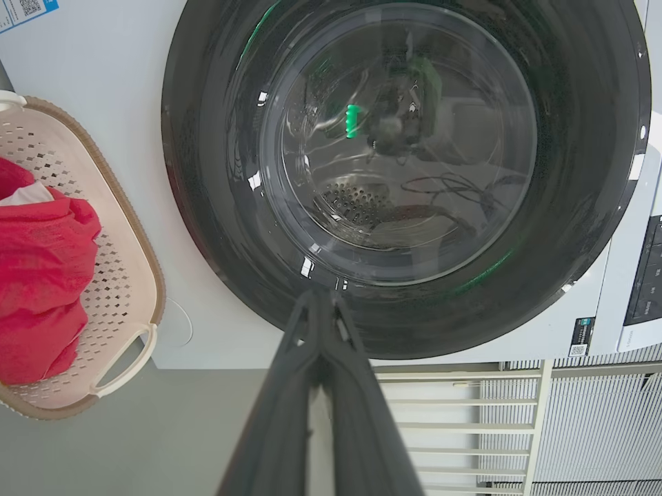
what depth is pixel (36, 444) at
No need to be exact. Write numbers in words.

thirty-eight centimetres

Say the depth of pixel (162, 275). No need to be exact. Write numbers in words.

forty-four centimetres

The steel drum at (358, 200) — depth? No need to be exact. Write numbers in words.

thirty-eight centimetres

